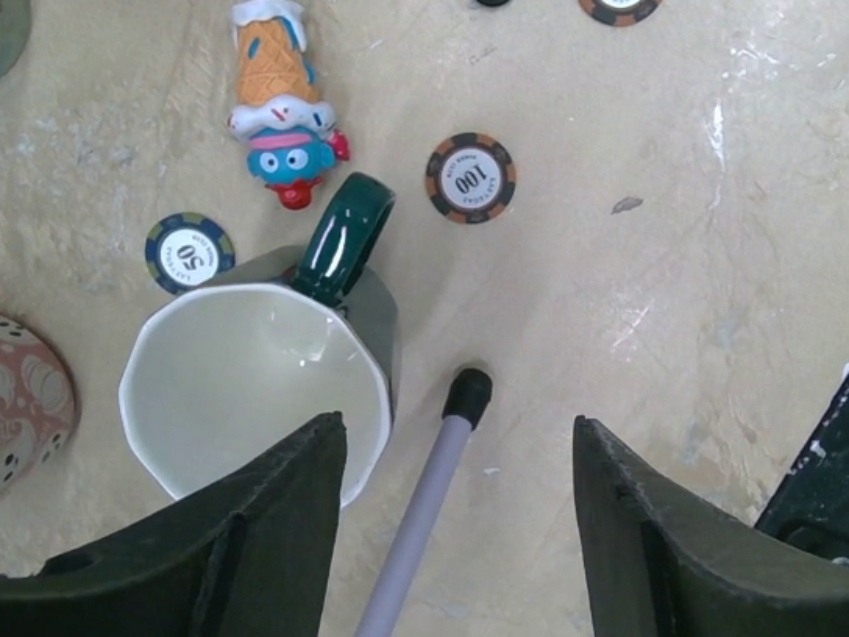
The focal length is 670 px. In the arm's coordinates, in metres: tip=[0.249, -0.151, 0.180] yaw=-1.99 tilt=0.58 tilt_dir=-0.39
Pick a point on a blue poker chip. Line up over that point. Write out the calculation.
Blue poker chip: at (188, 245)
Where the gripper would land: (479, 279)
Offset right in the image ≈ -0.131 m
Offset up in the image ≈ 0.017 m
Image right, in the arm's axes = (cos(yaw), sin(yaw)) = (cos(-1.99), sin(-1.99)) = (-0.407, -0.913)
Image up, in the arm's axes = (-sin(yaw), cos(yaw)) = (0.913, -0.407)
Move = offset right × image right + offset up × image up = -0.131 × (-0.407, -0.913) + 0.017 × (0.913, -0.407) = (0.069, 0.113) m
New position = tip + move = (0.249, -0.151) + (0.069, 0.113) = (0.318, -0.038) m
Distance to move = √(0.069² + 0.113²) = 0.132 m
Already lined up (within 0.02 m)? 0.132 ≥ 0.02, so no
